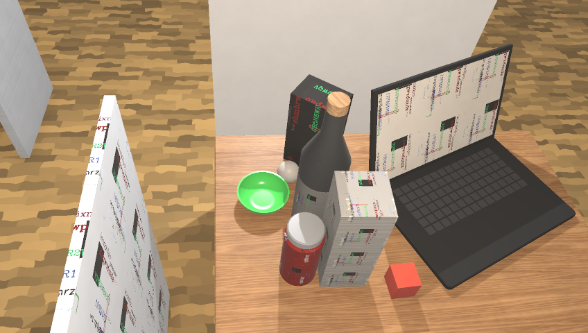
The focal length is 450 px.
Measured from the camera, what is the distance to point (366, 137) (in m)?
0.974

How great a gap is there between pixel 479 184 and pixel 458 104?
0.166 metres

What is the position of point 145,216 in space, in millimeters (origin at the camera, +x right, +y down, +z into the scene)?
(-363, 123, 1114)

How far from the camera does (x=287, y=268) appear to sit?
27.66 inches

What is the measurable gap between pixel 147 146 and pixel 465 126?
54.10 inches

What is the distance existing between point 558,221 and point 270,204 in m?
0.547

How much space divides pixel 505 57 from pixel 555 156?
1.449m

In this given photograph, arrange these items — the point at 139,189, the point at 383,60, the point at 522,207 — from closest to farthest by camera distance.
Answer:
the point at 522,207
the point at 139,189
the point at 383,60

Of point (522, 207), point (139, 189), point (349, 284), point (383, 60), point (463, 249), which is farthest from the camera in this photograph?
point (383, 60)

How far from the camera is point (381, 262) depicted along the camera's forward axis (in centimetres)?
78.2

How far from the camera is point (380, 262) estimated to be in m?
0.781

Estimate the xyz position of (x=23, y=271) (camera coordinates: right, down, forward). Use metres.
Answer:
(-0.895, 0.348, 1.504)

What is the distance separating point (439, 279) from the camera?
0.764 metres

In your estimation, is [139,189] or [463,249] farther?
[139,189]

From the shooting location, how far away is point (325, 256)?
0.692m

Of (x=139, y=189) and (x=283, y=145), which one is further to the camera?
(x=139, y=189)

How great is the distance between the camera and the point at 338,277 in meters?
0.719

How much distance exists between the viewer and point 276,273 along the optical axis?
75.0 centimetres

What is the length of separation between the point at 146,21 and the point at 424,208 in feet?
6.927

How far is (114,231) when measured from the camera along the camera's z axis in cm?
81.0

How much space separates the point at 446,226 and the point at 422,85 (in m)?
0.258

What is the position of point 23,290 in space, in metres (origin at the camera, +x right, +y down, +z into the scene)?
(-0.871, 0.399, 1.464)

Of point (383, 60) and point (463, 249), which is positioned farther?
point (383, 60)
